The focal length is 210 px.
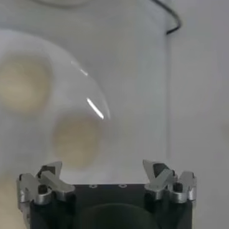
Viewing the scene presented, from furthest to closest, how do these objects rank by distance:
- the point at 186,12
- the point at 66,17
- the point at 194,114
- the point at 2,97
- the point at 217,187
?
the point at 186,12
the point at 194,114
the point at 217,187
the point at 66,17
the point at 2,97

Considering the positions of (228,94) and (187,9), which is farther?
(187,9)

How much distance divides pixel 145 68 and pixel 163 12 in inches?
6.55

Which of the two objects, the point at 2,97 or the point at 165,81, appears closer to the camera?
the point at 2,97

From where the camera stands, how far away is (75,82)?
13.32 inches

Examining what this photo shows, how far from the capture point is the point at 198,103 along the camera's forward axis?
44.9 cm

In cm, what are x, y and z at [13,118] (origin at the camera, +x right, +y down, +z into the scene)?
(-14.5, 0.5, 28.2)

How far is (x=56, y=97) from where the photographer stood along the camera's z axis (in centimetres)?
32.2

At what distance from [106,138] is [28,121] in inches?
5.61

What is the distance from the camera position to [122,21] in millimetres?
434

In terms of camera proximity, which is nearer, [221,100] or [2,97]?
[2,97]

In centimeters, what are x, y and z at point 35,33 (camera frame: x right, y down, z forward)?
(-12.6, -12.9, 31.7)

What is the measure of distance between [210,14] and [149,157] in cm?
32.6

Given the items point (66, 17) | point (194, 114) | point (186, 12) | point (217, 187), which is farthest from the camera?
point (186, 12)

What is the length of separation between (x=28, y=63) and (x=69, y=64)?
65 millimetres

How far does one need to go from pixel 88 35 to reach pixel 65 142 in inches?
7.86

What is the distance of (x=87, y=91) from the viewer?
0.350 m

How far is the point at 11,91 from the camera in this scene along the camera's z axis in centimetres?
28.1

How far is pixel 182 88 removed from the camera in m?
0.485

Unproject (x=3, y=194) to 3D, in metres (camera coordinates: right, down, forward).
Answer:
(-0.153, 0.110, 0.265)

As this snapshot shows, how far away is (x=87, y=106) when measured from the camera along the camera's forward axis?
353 mm

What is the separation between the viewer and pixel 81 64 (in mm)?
363

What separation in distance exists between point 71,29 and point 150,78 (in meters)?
0.205
